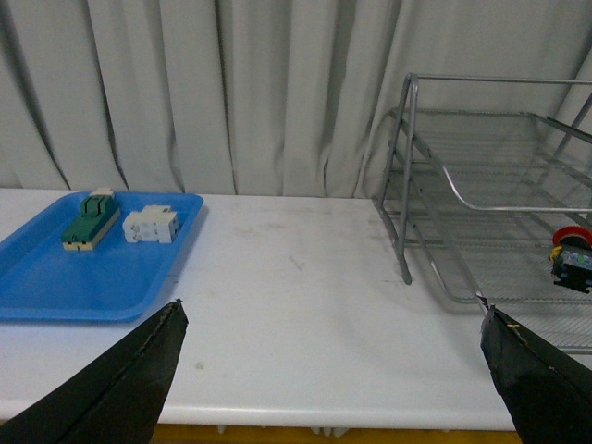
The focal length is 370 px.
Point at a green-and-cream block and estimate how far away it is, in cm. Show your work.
Position in the image: (90, 219)
Opposite edges: (79, 214), (105, 233)
Size in pixels = sqrt((105 - 79)^2 + (233 - 214)^2) = 32 px
Real size ≈ 5.2 cm
Depth = focal length * real size / size in pixels = 370 * 5.2 / 32 = 60.1 cm
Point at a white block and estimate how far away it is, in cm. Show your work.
Position in the image: (149, 224)
Opposite edges: (123, 224), (178, 224)
Size in pixels = 178 - 123 = 55 px
Real size ≈ 8.1 cm
Depth = focal length * real size / size in pixels = 370 * 8.1 / 55 = 54.5 cm
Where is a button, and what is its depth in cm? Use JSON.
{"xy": [572, 255], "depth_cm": 36.5}
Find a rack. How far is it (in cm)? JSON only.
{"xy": [407, 184], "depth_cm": 51.4}
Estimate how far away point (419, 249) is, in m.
0.600
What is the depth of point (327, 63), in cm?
58.6
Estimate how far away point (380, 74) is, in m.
0.605
